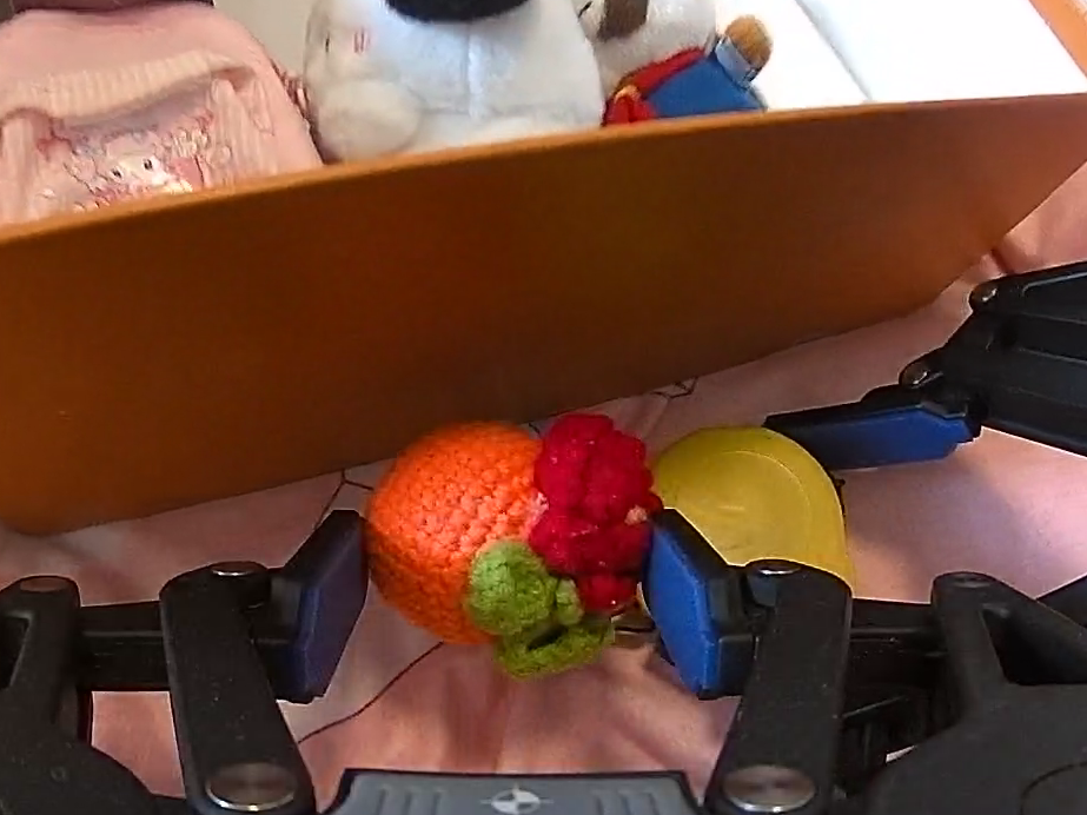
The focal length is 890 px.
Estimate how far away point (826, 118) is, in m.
0.13
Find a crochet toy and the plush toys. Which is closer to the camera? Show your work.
Crochet toy: at (476, 537), depth ~ 14.3 cm
Plush toys: at (452, 54), depth ~ 17.4 cm
Comparison: 14.3 < 17.4
Answer: crochet toy
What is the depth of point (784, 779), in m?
0.06
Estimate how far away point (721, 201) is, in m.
0.15
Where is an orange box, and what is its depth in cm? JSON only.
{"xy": [393, 313], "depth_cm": 14.3}
